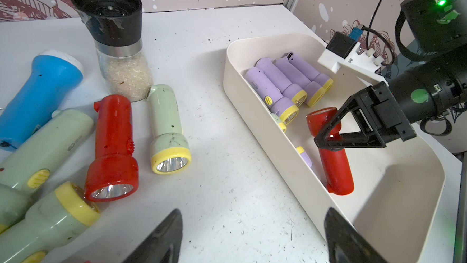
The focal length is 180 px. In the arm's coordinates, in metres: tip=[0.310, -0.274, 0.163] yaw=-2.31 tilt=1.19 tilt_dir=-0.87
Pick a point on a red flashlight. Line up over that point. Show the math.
Red flashlight: pixel (336, 167)
Where the gripper would land: (212, 246)
Offset right in the picture ≈ 0.156 m
Offset up in the picture ≈ 0.087 m
Picture right, in the arm's axes = (cos(yaw), sin(yaw)) = (cos(-2.31), sin(-2.31)) = (-0.674, -0.739)
Picture up, in the arm's axes = (-sin(yaw), cos(yaw)) = (0.739, -0.674)
Move = offset right × picture right + offset up × picture up = 0.156 × (-0.674, -0.739) + 0.087 × (0.739, -0.674) = (-0.041, -0.174) m
Goal = tip + move = (0.310, -0.274) + (-0.041, -0.174) = (0.269, -0.448) m
Distance to move = √((-0.041)² + (-0.174)²) = 0.179 m
Lined up before moving (within 0.02 m)? 0.179 ≥ 0.02, so no
